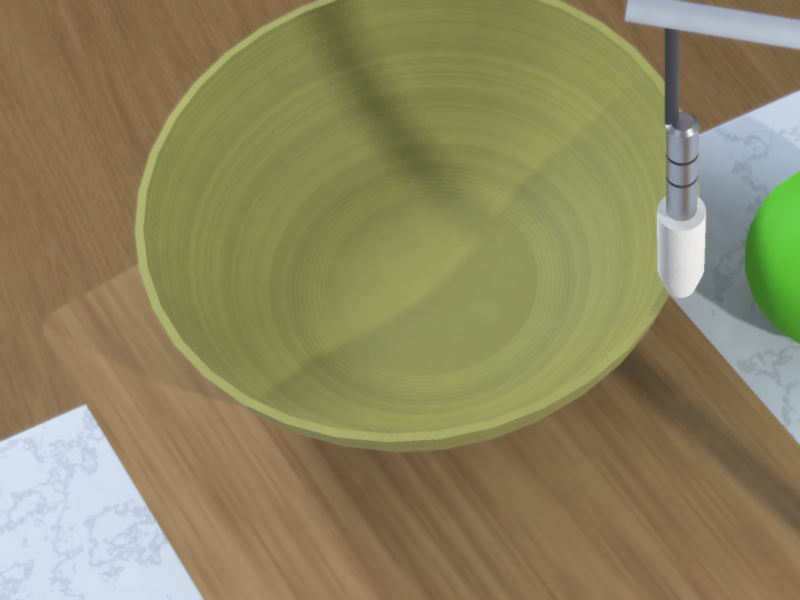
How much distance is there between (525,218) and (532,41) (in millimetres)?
66

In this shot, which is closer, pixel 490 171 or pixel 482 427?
pixel 482 427

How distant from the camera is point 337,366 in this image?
0.665 m

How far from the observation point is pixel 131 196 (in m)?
1.511

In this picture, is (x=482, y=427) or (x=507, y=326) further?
(x=507, y=326)

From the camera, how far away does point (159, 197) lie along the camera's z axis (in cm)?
65.5

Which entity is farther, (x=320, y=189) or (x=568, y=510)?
(x=320, y=189)

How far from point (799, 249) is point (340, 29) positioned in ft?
0.646

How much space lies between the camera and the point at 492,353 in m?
0.662

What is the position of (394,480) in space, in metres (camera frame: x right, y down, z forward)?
(-0.002, 0.064, 0.644)

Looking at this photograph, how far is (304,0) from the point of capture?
160.4 cm

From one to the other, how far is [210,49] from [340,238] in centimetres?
92.1

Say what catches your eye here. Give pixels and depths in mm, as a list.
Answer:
- plug (681, 211): 372 mm

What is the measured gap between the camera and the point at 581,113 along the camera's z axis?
26.86 inches

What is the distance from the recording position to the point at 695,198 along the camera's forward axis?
37.0cm

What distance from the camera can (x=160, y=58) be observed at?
1.588 m

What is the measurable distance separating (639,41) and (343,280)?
89.9cm

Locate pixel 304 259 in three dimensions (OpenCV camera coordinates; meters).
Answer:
(-0.036, -0.015, 0.692)
